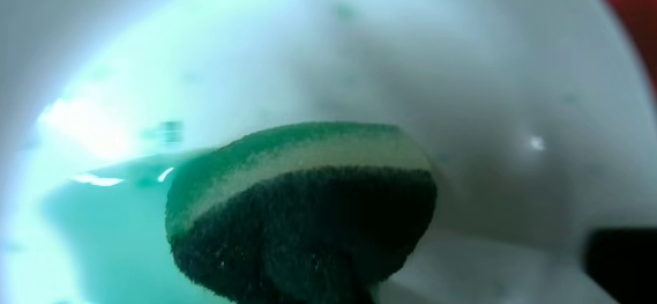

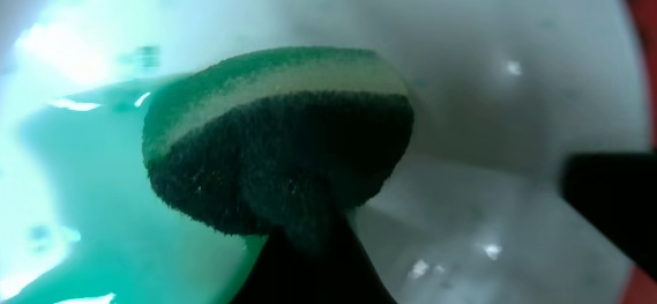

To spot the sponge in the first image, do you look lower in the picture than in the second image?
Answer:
yes
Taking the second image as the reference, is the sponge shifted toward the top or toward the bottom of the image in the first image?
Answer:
toward the bottom
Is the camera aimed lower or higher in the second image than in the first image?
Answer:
lower
